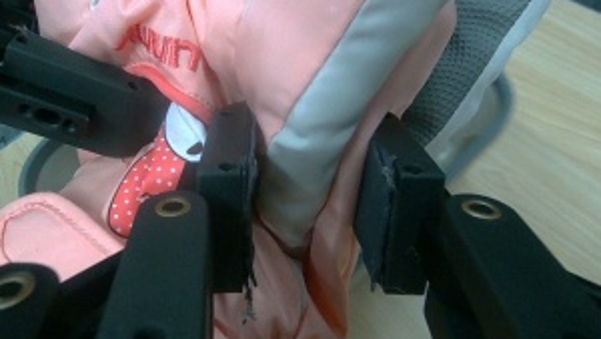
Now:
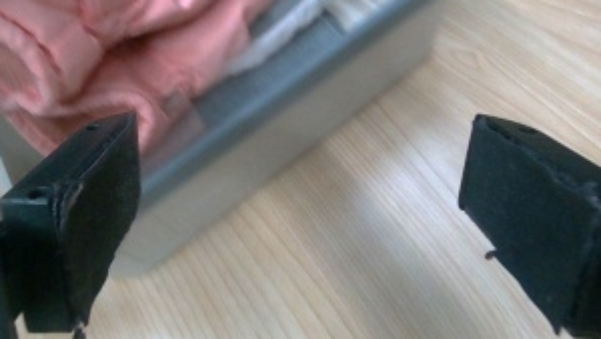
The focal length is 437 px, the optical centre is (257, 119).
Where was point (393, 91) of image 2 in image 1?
hidden
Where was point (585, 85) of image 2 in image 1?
[600, 202]
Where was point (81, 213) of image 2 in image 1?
on the gripper
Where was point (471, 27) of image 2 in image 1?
[496, 147]
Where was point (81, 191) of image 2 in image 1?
on the gripper
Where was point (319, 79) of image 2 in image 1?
hidden
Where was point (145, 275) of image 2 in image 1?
out of view
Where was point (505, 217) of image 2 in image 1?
on the gripper
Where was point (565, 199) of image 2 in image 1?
on the gripper
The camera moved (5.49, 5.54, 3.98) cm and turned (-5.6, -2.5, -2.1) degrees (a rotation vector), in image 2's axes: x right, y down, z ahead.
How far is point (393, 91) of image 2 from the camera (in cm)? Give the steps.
Same point in image 1: hidden, so can't triangulate
Estimated depth ≈ 26.4 cm
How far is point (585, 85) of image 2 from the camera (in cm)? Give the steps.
Same point in image 1: (600, 202)
Lens distortion: small
Corrected for the turn = (600, 202) rotated by (5.6, 2.5, 2.1) degrees = (624, 174)
Disparity in y = 174 − 85 = 89 px
Pixels from centre = 174 − 119 = 55 px
Depth = (focal length × move down − pixels from centre × move ahead) ÷ disparity = (437 × 5.54 − 55 × 3.98) ÷ 89 = (2420.98 − 218.9) ÷ 89 = 2202.08 ÷ 89 = 24.7 cm
